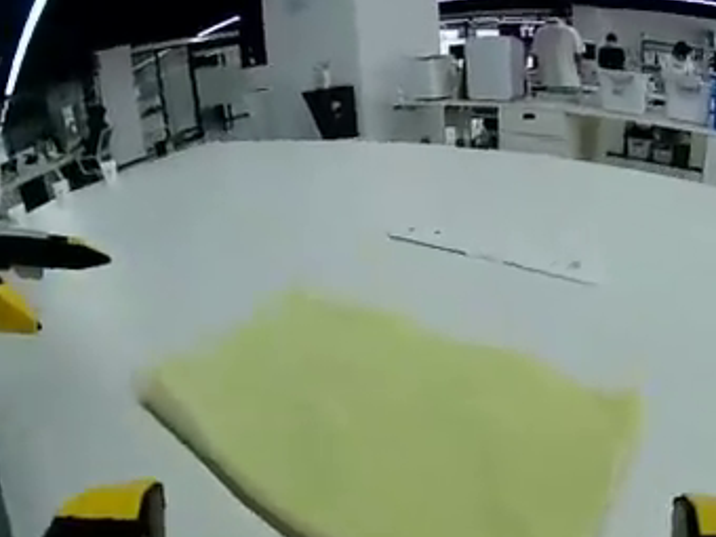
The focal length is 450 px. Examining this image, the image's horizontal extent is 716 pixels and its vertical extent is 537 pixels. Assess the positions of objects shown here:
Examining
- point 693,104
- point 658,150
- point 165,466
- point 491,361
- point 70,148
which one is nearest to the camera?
point 165,466

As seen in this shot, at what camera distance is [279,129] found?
3.520 m

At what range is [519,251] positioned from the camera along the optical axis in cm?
53.3

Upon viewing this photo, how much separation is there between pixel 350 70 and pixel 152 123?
4185 millimetres

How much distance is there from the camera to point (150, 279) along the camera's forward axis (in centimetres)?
60.7

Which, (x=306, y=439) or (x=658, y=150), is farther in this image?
(x=658, y=150)

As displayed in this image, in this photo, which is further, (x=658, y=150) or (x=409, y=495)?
(x=658, y=150)

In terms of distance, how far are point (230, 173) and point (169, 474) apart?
3.431ft

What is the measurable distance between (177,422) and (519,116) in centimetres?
243.0

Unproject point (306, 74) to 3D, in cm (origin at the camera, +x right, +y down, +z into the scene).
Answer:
(-42.1, -147.8, 314.8)

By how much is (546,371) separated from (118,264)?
2.241ft

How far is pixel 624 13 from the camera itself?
4.707 metres

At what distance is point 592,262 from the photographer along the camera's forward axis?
48.6 cm

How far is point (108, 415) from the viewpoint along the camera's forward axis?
13.53 inches

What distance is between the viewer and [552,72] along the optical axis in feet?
9.864

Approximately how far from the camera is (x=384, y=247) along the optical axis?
23.33 inches

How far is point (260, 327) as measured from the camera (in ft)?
1.444

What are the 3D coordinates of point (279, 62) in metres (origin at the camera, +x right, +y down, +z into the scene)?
(-0.674, -1.672, 3.290)

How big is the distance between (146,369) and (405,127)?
297.5 cm

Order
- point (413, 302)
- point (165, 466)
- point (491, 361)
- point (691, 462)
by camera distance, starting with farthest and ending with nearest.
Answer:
point (413, 302) → point (491, 361) → point (165, 466) → point (691, 462)

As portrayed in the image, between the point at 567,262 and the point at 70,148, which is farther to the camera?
the point at 70,148

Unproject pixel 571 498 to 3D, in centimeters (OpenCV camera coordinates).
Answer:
(12.2, 13.5, 21.2)

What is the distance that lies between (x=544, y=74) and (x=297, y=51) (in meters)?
1.927
